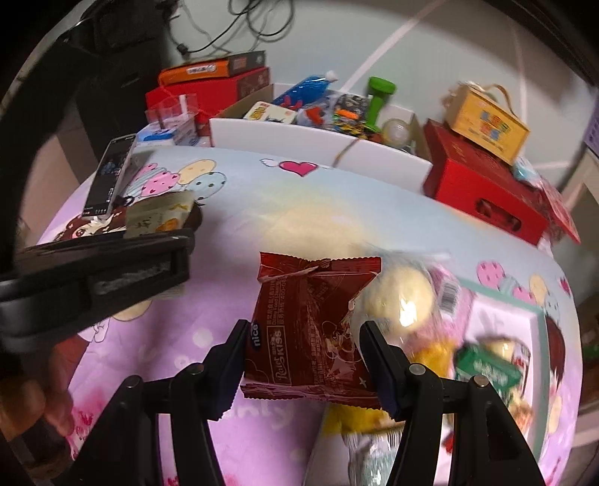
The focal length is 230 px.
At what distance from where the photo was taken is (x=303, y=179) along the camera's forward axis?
0.308 meters

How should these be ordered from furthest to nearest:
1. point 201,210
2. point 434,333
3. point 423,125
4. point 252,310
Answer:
point 423,125, point 201,210, point 252,310, point 434,333

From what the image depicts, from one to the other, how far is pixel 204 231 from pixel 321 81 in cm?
47.5

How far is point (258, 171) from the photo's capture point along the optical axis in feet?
1.026

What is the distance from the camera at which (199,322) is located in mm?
194

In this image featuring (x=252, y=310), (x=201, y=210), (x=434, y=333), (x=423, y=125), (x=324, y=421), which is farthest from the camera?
(x=423, y=125)

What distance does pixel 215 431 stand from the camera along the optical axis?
0.142m

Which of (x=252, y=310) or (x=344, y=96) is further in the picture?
(x=344, y=96)

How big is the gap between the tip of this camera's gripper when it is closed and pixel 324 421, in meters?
0.087

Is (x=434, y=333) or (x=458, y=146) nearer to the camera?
(x=434, y=333)

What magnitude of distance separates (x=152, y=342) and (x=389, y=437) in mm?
220

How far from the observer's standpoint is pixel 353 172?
0.366 m

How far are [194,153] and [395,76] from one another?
52.6cm

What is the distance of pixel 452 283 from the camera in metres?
0.186

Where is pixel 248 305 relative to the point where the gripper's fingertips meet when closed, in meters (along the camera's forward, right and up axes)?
(0.079, -0.052, -0.002)

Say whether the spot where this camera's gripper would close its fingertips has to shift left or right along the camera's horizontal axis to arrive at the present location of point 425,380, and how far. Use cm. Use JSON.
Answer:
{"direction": "right", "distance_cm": 4.1}

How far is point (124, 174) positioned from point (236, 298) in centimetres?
34.7

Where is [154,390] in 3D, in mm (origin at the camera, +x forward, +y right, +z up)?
(62, -54, -46)

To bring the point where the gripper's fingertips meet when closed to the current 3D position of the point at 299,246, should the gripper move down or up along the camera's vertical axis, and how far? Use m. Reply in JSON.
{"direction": "up", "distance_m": 0.055}

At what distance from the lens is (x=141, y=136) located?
0.391 m

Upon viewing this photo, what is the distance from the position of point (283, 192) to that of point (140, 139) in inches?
17.08

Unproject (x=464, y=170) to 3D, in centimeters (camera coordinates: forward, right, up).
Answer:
(32.4, 29.8, 17.3)

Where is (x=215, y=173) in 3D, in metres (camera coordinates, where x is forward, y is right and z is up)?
(0.307, -0.130, 0.135)

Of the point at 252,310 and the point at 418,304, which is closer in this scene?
the point at 418,304

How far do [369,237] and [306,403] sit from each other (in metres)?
0.190

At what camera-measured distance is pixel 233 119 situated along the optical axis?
1.136 feet

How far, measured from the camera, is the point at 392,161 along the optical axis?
331 millimetres
